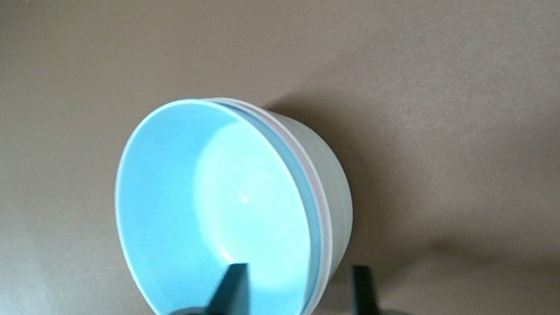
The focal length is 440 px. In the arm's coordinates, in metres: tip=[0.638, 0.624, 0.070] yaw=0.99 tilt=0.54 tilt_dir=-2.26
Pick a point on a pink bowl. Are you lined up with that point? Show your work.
Pink bowl: pixel (325, 219)
Going straight down, the gripper lands at: (383, 236)
Gap right in the picture ≈ -0.008 m
Gap up in the picture ≈ 0.018 m
Picture right, in the arm's axes = (cos(yaw), sin(yaw)) = (cos(0.99), sin(0.99)) = (0.549, 0.836)
Picture up, in the arm's axes = (-sin(yaw), cos(yaw)) = (-0.836, 0.549)
Move = gap right × picture right + gap up × picture up = -0.008 × (0.549, 0.836) + 0.018 × (-0.836, 0.549) = (-0.019, 0.003) m
New position = tip + move = (0.638, 0.624) + (-0.019, 0.003) = (0.619, 0.627) m
Distance to move = √((-0.019)² + 0.003²) = 0.019 m
Lined up (within 0.02 m)? 0.019 < 0.02, so yes
